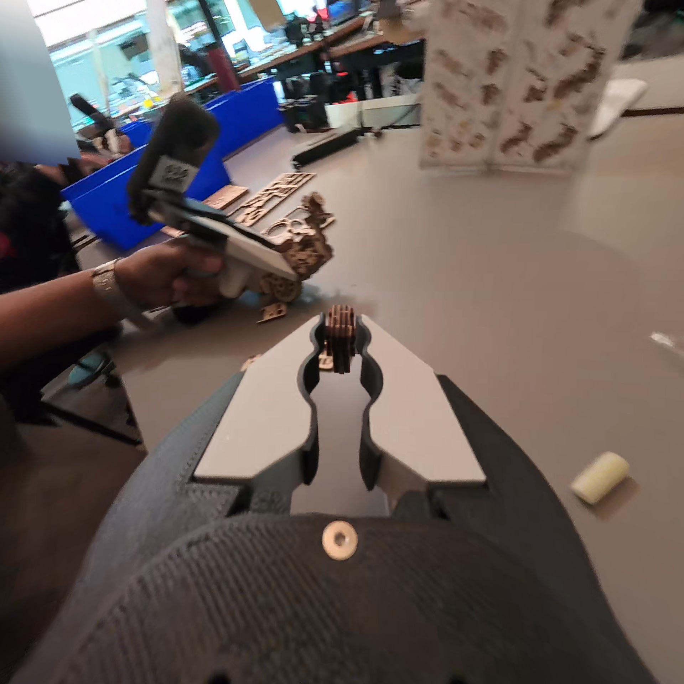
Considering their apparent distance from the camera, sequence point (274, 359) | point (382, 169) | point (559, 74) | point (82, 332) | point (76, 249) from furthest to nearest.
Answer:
point (76, 249) → point (382, 169) → point (82, 332) → point (559, 74) → point (274, 359)

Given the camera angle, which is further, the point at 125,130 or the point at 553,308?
the point at 125,130

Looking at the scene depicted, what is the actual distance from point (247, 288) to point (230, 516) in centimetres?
29.0

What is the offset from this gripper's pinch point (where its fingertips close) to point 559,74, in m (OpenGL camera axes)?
(0.198, 0.229, -0.109)

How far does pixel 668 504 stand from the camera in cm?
12.3

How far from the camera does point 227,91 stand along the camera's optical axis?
3.166 feet

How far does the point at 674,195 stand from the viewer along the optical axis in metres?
0.229

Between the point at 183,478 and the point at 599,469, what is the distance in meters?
0.170

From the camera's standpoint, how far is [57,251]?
2.509 ft

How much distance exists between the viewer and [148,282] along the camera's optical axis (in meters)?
0.298

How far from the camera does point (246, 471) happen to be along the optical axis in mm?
65

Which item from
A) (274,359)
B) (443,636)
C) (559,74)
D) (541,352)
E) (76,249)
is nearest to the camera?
(443,636)

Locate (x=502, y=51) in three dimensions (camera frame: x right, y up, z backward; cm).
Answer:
(15.6, 28.1, -27.8)

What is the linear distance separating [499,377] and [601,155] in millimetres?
290

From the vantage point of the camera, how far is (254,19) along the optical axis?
381.8cm

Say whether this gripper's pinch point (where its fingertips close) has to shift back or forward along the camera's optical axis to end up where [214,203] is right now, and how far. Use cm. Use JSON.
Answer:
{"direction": "forward", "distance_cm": 40.3}

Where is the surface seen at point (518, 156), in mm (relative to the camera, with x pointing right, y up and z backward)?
(192, 202, -311)

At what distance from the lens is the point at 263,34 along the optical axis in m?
3.717

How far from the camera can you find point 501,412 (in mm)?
167

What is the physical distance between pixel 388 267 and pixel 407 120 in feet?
1.417

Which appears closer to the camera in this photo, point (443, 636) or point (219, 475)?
point (443, 636)

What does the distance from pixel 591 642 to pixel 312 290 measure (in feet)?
0.919

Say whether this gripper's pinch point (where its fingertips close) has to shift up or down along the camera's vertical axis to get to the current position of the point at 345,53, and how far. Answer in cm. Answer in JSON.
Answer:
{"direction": "up", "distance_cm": 186.2}

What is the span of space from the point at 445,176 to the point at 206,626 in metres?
0.432

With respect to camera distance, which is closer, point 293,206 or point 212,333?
point 212,333

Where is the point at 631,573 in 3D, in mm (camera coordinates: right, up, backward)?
(115, -92, -114)

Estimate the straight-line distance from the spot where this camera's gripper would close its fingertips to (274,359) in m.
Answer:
0.061
